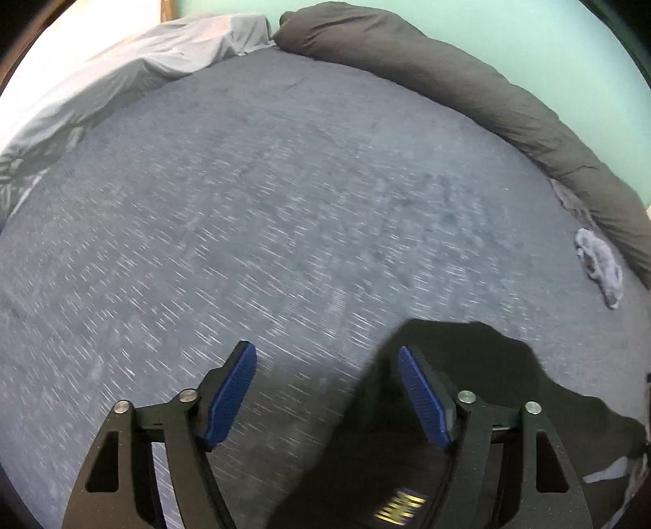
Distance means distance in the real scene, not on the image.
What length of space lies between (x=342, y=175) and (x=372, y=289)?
0.147 metres

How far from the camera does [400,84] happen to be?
20.71 inches

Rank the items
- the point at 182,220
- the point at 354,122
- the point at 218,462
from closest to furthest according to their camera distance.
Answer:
1. the point at 218,462
2. the point at 182,220
3. the point at 354,122

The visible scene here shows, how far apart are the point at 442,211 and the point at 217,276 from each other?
25.7 centimetres

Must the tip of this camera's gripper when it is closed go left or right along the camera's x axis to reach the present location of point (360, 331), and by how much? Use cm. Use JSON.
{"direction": "right", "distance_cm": 2.7}

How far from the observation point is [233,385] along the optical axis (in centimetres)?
8.3

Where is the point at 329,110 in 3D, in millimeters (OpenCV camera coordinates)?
(8, -292, 374)

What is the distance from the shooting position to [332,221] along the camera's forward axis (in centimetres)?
23.3

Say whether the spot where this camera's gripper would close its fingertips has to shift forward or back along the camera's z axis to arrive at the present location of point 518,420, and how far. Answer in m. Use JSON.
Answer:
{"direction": "back", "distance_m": 0.075}

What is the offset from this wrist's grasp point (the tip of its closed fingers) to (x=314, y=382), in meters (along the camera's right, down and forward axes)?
(-0.007, 0.037, 0.027)

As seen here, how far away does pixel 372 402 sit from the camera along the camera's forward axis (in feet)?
0.514

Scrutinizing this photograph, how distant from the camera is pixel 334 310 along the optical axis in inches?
7.38

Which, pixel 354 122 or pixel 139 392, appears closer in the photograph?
pixel 139 392

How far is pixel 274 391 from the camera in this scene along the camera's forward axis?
150 mm

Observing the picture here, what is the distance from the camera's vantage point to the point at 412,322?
0.644 feet

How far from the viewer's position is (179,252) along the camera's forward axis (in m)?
0.186

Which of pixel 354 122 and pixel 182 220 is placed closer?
pixel 182 220

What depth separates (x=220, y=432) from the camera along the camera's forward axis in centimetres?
6.5

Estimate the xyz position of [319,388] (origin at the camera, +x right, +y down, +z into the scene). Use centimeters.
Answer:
(-0.4, 7.5, 15.6)

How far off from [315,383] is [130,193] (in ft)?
0.902

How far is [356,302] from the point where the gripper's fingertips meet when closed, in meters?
0.070

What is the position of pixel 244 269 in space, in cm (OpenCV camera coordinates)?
(-6.4, -0.5, 19.0)

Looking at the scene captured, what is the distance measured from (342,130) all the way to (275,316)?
307 millimetres

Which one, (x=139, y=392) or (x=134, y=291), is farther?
(x=134, y=291)

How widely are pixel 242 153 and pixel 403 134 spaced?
27.5cm

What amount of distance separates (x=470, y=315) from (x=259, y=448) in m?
0.212

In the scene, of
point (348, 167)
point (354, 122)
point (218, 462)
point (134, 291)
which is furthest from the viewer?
point (354, 122)
